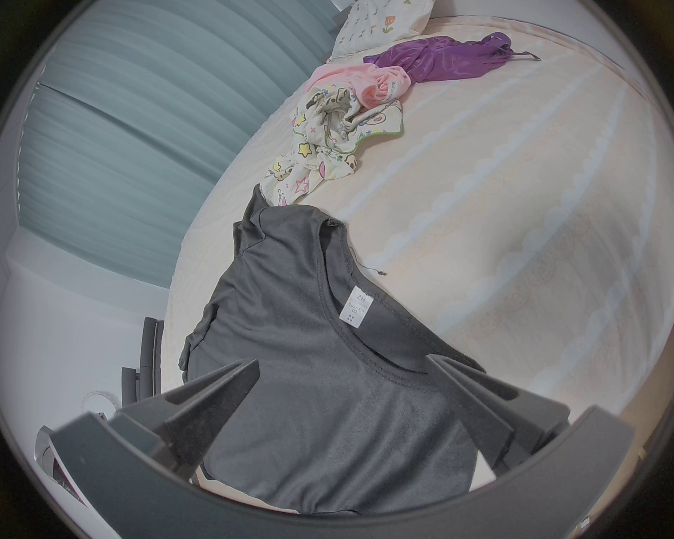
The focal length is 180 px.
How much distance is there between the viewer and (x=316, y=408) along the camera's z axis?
14.6 centimetres

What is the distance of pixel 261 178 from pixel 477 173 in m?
0.478

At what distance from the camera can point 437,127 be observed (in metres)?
0.167

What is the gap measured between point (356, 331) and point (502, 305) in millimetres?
115

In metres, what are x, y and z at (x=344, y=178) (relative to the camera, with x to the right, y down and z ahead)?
(0.011, -0.124, 0.231)

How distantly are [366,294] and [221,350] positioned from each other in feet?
0.969

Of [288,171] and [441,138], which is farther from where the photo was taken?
[288,171]

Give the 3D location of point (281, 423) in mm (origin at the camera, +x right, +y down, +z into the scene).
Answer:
(-63, 173, 163)

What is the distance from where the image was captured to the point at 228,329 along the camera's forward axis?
283 millimetres

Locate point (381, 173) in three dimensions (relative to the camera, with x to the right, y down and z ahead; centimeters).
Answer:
(5.3, -11.4, 19.5)

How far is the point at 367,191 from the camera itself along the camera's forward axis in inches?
7.82

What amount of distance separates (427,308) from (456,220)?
0.078 meters

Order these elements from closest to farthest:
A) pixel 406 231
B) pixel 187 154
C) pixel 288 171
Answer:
1. pixel 406 231
2. pixel 288 171
3. pixel 187 154

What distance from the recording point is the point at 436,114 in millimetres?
173

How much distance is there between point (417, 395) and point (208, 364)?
0.396 m

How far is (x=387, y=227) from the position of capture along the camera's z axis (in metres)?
0.170

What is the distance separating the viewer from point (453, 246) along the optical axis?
5.08 inches

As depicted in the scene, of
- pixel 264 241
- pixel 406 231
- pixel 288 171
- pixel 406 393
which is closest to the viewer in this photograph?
pixel 406 393

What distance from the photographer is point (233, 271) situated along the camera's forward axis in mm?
320

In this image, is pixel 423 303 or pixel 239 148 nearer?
pixel 423 303

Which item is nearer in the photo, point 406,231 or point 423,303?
point 423,303

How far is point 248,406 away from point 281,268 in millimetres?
200

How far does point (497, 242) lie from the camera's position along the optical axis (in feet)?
0.355
